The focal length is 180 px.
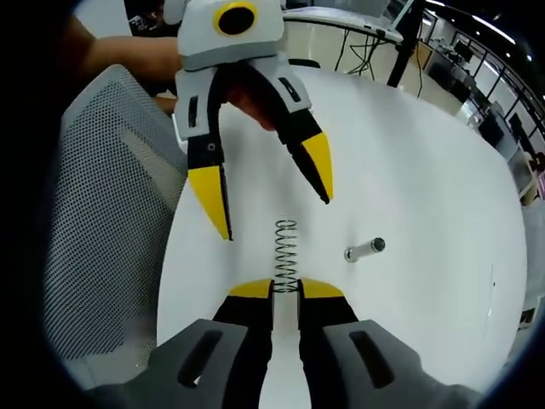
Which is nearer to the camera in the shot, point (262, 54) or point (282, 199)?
point (262, 54)

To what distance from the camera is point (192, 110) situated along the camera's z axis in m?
0.100

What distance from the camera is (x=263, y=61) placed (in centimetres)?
10.7

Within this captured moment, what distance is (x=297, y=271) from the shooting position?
167mm

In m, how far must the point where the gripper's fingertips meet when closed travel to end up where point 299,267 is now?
0.046

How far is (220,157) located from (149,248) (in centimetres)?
17.6

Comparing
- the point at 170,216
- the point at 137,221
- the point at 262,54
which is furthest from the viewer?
the point at 170,216

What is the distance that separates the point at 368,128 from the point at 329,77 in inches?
6.92

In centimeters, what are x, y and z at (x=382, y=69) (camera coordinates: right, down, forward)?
(164.4, -212.3, 195.5)

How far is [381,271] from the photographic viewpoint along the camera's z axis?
0.166m

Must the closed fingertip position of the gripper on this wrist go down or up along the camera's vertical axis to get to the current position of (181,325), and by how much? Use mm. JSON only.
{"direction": "down", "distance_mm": 69}

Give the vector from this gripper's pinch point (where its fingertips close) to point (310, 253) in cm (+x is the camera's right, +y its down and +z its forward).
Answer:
(2.6, -1.0, 4.9)

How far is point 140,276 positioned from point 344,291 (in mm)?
237

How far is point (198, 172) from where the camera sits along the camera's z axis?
0.100 metres

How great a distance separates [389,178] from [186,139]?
0.240 m

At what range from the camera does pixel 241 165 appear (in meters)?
0.218

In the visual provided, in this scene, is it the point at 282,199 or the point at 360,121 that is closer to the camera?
the point at 282,199

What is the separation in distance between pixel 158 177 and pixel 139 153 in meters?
0.047

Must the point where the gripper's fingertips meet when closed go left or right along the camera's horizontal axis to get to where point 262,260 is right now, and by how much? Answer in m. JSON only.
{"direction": "left", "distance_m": 0.021}

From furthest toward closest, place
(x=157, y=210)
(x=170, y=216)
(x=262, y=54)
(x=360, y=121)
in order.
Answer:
(x=360, y=121) > (x=170, y=216) > (x=157, y=210) > (x=262, y=54)

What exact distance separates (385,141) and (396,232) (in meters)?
0.149

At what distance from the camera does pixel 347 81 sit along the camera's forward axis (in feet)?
1.055

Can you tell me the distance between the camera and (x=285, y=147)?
0.230m

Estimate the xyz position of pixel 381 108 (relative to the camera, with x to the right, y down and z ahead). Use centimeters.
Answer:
(20.3, -18.6, 28.4)

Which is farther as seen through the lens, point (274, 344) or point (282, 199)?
point (282, 199)

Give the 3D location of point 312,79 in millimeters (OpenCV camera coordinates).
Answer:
(67, -257, 313)

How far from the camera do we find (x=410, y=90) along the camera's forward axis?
176.2 centimetres
